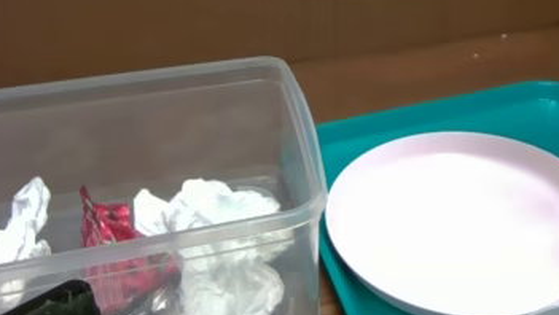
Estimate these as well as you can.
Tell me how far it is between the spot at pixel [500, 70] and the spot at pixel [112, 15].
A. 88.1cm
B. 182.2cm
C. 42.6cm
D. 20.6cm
C
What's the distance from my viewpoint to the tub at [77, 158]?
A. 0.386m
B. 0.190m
A
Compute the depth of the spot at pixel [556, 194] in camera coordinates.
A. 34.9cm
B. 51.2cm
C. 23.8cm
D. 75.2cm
A
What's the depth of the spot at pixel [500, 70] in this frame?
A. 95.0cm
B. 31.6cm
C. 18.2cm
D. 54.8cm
D
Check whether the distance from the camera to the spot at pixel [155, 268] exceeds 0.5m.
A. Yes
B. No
B
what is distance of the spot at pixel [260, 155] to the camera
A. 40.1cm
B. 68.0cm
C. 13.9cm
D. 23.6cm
A
